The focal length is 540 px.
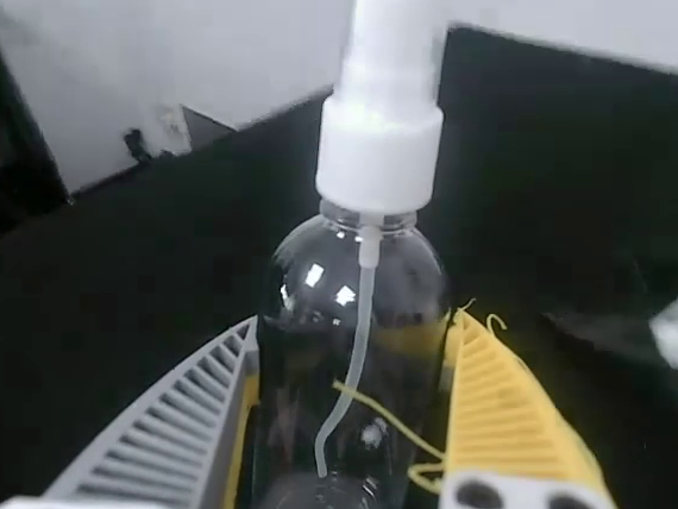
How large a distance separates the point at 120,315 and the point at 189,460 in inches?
12.08

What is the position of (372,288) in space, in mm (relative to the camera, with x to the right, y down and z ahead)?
(7, 7, 108)

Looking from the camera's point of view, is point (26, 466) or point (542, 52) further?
point (542, 52)

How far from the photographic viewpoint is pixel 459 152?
0.509 m

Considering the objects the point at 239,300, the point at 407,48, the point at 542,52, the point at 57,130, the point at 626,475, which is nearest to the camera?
the point at 407,48

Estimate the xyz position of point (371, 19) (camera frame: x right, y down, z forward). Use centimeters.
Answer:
(0.6, -4.0, 9.3)

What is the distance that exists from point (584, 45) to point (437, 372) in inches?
28.24

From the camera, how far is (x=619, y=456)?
0.821ft

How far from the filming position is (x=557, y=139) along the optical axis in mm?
510

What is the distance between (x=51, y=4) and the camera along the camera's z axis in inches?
59.18

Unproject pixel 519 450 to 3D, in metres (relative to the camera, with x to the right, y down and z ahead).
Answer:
(0.028, 0.031, 0.087)

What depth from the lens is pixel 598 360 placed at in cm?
29.4

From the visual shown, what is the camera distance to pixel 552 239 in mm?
389

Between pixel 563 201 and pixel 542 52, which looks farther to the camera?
pixel 542 52

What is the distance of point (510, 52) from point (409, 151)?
0.694 meters

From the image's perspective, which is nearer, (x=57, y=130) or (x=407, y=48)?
(x=407, y=48)

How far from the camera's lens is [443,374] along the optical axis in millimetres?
122

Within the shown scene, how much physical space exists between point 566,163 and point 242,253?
0.951 ft

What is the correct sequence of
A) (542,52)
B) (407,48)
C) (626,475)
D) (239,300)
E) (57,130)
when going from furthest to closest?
(57,130) > (542,52) > (239,300) > (626,475) > (407,48)

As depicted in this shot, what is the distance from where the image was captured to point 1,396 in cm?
31.7

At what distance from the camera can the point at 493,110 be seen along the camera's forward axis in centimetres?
57.8

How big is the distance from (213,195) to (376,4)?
16.21 inches

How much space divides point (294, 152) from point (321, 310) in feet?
1.463
